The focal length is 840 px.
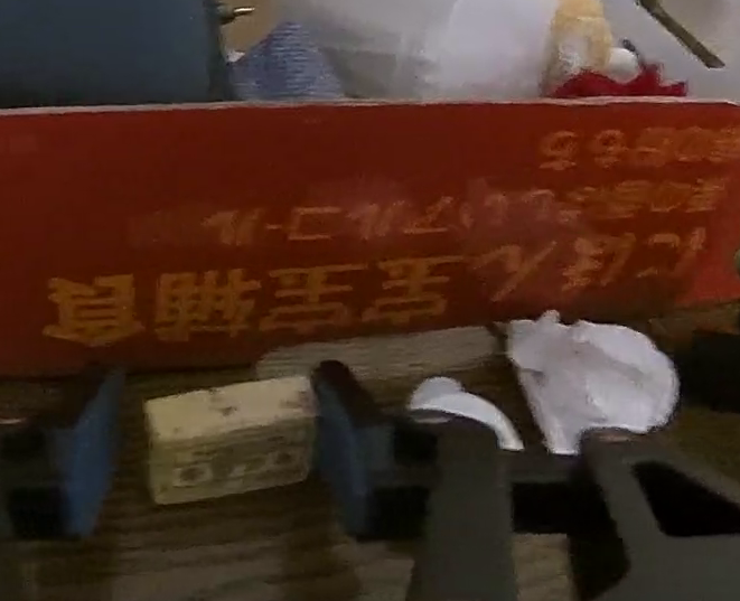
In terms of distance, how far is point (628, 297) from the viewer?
20.6 cm

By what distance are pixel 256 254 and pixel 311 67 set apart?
3.94 inches

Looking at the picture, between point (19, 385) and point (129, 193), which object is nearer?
point (129, 193)

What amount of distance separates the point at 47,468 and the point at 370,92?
0.526 ft

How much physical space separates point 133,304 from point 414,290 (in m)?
0.058

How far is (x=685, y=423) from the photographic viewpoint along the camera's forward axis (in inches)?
7.66

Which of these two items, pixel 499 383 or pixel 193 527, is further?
pixel 499 383

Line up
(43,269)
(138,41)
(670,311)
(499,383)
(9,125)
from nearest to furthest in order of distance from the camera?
(9,125), (43,269), (138,41), (499,383), (670,311)

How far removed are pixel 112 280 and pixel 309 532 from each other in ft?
0.202

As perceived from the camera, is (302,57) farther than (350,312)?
Yes

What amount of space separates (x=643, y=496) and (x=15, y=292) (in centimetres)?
11.4

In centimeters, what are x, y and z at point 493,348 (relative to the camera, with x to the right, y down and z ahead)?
(2.9, 1.2, 19.8)

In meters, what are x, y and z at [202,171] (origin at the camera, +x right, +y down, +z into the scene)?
(-0.028, -0.021, 0.136)

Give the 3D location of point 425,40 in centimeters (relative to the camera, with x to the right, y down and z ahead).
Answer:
(1.6, -6.6, 20.8)

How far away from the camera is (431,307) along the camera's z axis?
0.601 ft

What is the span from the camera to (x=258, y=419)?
0.480 feet

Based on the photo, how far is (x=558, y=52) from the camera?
0.243 metres

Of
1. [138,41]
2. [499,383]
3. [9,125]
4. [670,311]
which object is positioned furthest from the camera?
[670,311]

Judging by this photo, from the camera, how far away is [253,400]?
14.9 cm

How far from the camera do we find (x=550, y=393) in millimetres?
183

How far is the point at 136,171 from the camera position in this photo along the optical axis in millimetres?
132

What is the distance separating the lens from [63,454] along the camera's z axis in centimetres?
9.5

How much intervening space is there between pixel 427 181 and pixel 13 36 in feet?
0.295
